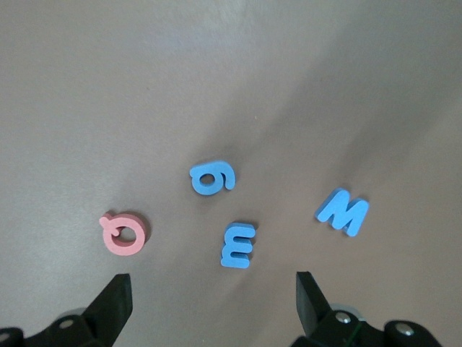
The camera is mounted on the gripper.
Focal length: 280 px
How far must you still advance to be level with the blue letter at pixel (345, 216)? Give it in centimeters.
6.5
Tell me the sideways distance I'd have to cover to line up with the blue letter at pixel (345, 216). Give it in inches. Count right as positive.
+4.1
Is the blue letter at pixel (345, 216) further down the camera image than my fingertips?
no
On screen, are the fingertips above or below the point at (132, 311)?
above
